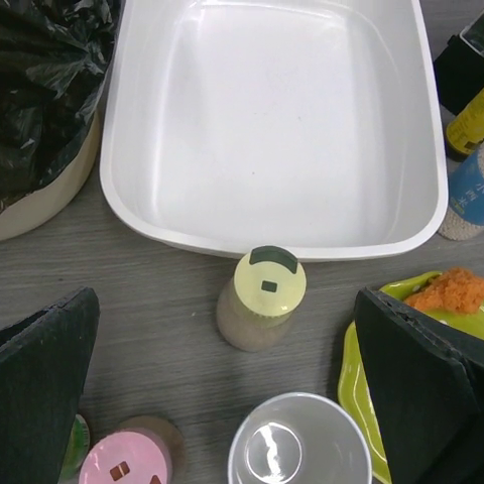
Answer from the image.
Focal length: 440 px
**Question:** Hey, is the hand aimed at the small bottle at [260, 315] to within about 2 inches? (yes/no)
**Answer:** No

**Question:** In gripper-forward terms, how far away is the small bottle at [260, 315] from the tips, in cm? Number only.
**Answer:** 5.8

